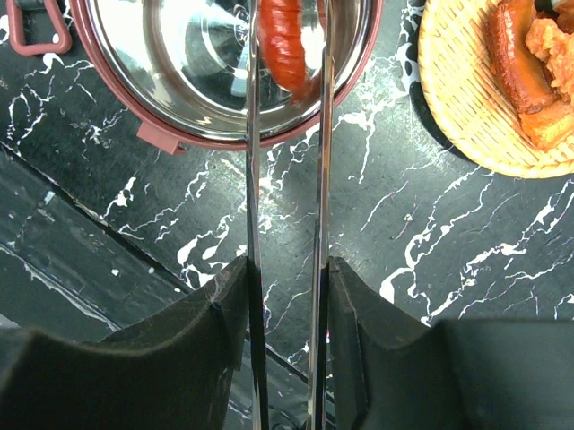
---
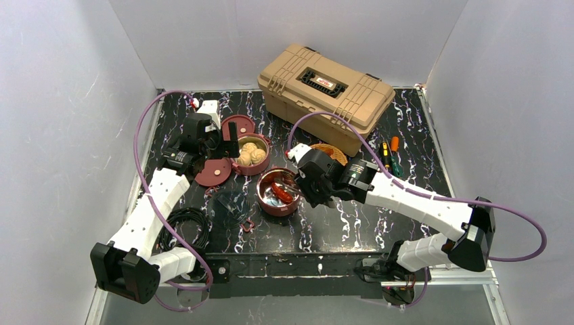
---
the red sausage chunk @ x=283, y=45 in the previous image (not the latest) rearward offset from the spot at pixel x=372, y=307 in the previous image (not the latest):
6 cm
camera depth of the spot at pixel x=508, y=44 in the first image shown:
24 cm
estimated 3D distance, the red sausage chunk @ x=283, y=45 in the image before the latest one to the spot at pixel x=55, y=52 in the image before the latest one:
21 cm
